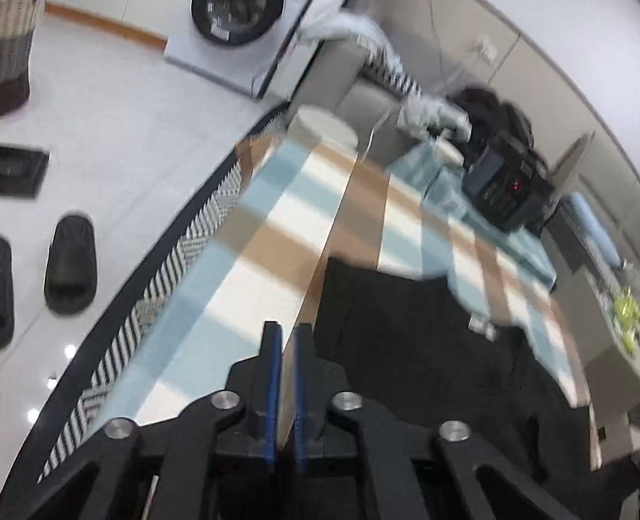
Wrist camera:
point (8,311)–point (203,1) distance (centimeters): 182.3
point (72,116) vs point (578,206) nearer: point (72,116)
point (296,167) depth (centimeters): 48.7
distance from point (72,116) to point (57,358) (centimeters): 104.6
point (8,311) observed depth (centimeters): 54.1
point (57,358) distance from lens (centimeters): 58.5
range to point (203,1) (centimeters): 147.1
